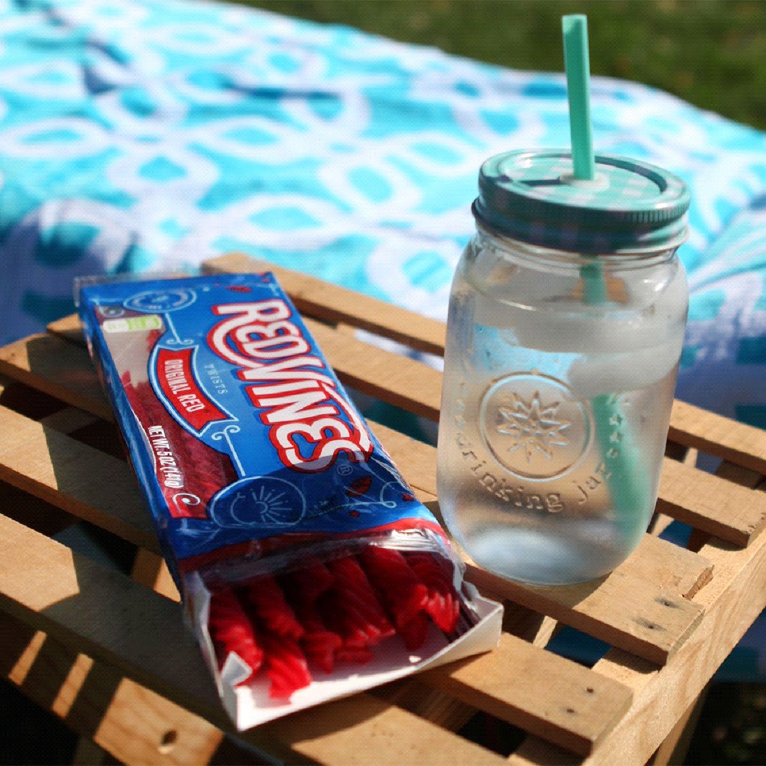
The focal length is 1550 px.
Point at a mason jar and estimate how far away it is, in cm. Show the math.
Pixel: (560, 364)
Edges: (533, 582), (597, 156)
Size in the image = sqrt((597 - 533)^2 + (582 - 156)^2) = 431 px
True size ≈ 14.8 cm
Depth = focal length * true size / size in the image = 1550 * 14.8 / 431 = 53.2 cm
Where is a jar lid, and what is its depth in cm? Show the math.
Pixel: (582, 204)
Edges: (479, 191), (683, 214)
Size in the image = sqrt((683 - 479)^2 + (214 - 191)^2) = 205 px
True size ≈ 6.6 cm
Depth = focal length * true size / size in the image = 1550 * 6.6 / 205 = 49.9 cm
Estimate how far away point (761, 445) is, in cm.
70.1
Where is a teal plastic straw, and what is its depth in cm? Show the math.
Pixel: (596, 290)
Edges: (569, 18), (627, 535)
Size in the image = sqrt((627 - 569)^2 + (535 - 18)^2) = 520 px
True size ≈ 17.7 cm
Depth = focal length * true size / size in the image = 1550 * 17.7 / 520 = 52.8 cm
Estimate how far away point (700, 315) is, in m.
0.807
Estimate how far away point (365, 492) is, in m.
0.563
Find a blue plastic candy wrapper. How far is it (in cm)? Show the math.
Pixel: (272, 497)
Edges: (141, 283), (386, 681)
Size in the image = sqrt((386 - 141)^2 + (681 - 283)^2) = 467 px
True size ≈ 16.7 cm
Depth = focal length * true size / size in the image = 1550 * 16.7 / 467 = 55.4 cm
